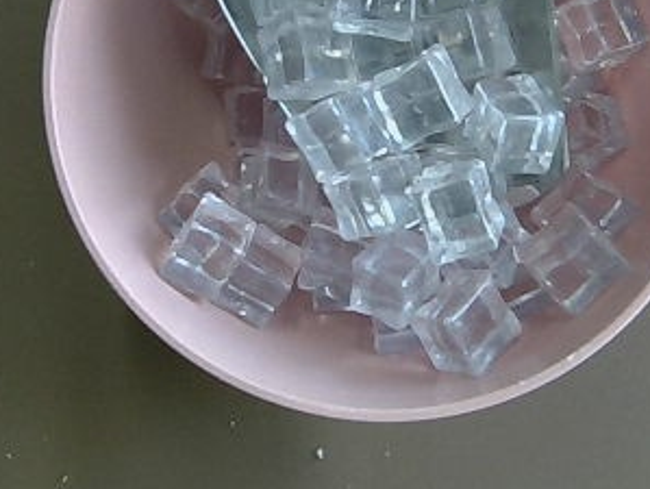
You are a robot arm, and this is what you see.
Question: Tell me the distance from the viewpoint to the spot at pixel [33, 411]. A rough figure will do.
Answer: 40 centimetres

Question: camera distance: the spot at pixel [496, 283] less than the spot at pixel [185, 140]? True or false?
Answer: true

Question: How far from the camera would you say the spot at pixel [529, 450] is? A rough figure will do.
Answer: 39 centimetres

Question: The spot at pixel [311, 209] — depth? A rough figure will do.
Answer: 33 centimetres

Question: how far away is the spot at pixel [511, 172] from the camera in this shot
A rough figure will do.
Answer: 30 centimetres

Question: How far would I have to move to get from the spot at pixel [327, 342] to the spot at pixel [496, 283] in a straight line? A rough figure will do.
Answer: 6 centimetres

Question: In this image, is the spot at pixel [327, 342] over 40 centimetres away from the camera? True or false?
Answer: false

